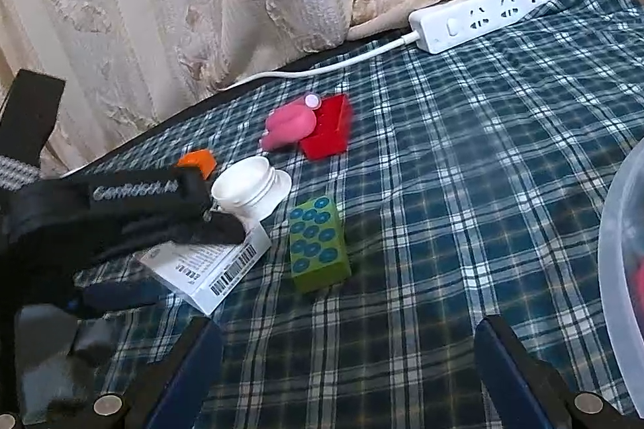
Q1. Which direction, right or left as seen in the image, should the green dotted block located at (316, 234) be nudged to get it farther from the white power strip located at (445, 26)?
[A] right
[B] left
A1. [B] left

Q2. In OpenGL-style texture coordinates with v = 0 at the bottom of the image, which has the smaller v, the green dotted block located at (316, 234) or the white power strip located at (445, 26)?
[A] the white power strip
[B] the green dotted block
A2. [B] the green dotted block

Q3. To stop the green dotted block located at (316, 234) from being pushed sideways into the white power strip located at (445, 26), which side of the green dotted block located at (316, 234) should a stopper go on, right or left, as the camera sees it?
[A] left
[B] right
A3. [B] right

Q4. If you set aside whichever of the white power strip located at (445, 26) and the green dotted block located at (316, 234) is farther from the camera, is the green dotted block located at (316, 234) what remains?
[A] yes
[B] no
A4. [A] yes

Q5. If the camera faces along -z, as in OpenGL, which would have the smaller z coordinate, the white power strip located at (445, 26) or the green dotted block located at (316, 234)?
[A] the green dotted block
[B] the white power strip
A5. [B] the white power strip

